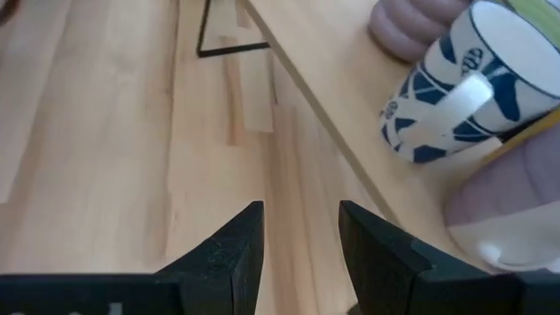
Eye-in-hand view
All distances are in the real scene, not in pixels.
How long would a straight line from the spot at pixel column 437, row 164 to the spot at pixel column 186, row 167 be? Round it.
Going straight from the spot at pixel column 437, row 164 to the spot at pixel column 186, row 167 covers 27 centimeters.
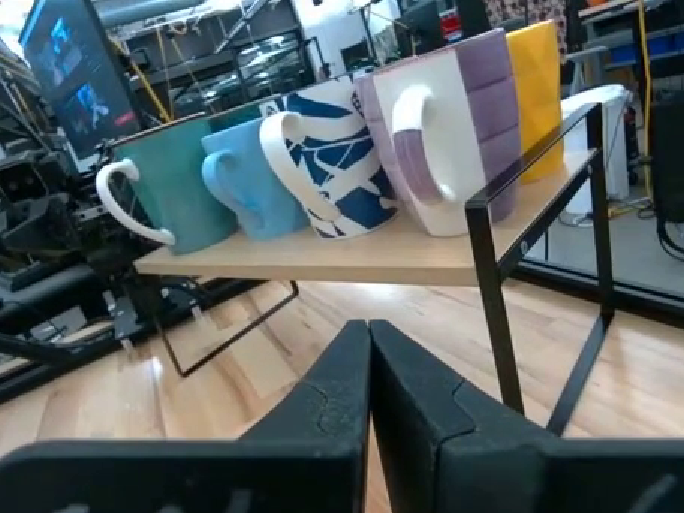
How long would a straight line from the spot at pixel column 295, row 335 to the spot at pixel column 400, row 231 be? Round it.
Going straight from the spot at pixel column 295, row 335 to the spot at pixel column 400, row 231 covers 27 centimeters.
